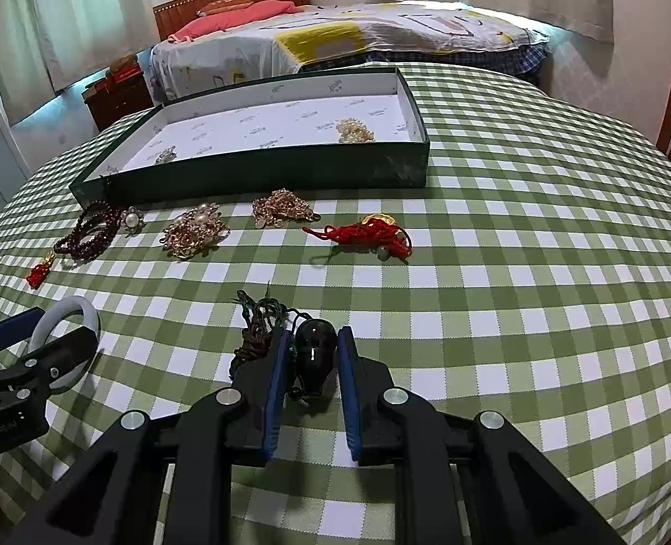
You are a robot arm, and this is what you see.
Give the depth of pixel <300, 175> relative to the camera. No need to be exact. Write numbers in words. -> Twenty-one centimetres.
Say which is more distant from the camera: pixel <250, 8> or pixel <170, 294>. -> Pixel <250, 8>.
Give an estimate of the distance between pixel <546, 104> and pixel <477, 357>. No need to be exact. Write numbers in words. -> Forty-one centimetres.
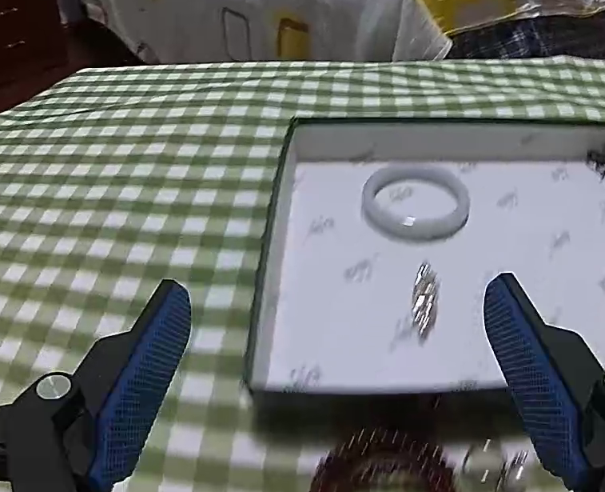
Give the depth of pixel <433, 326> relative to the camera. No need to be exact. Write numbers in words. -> Twenty-four centimetres.
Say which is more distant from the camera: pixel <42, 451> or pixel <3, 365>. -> Pixel <3, 365>.
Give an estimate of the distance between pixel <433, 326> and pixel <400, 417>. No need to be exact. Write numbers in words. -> Six centimetres.
